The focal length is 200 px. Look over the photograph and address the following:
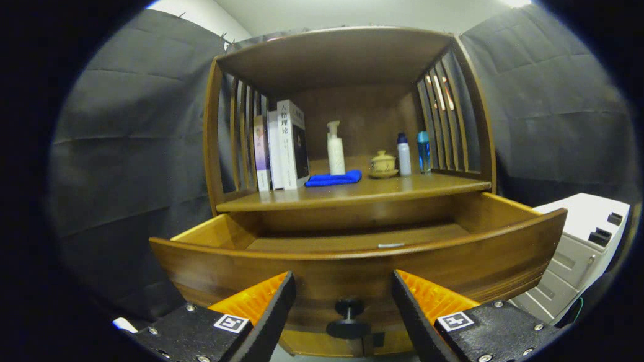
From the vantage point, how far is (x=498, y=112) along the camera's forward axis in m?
0.731

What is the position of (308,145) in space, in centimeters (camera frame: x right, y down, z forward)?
(-4.7, -13.5, 67.4)

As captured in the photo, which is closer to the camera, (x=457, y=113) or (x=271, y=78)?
(x=457, y=113)

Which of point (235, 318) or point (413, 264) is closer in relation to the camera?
point (235, 318)

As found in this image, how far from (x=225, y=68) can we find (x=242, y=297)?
20.88 inches

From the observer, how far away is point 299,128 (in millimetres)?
589

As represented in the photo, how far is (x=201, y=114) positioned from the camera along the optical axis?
87.2cm

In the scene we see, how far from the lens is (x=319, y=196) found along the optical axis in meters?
0.361

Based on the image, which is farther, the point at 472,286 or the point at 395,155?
the point at 395,155

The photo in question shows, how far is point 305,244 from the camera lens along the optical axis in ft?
1.388

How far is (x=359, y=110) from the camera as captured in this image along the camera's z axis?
2.079 ft

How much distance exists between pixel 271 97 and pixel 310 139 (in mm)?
232

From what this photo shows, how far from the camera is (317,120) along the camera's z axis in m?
0.658

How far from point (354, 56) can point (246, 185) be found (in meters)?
0.466

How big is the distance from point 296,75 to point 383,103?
1.001 ft

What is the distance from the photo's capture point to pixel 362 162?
656mm

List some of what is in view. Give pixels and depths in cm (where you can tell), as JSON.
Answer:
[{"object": "pale grey cabinet", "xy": [577, 249]}, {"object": "open drawer", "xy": [348, 240], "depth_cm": 41.6}]

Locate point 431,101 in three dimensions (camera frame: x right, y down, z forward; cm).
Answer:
(31.5, -27.3, 49.3)
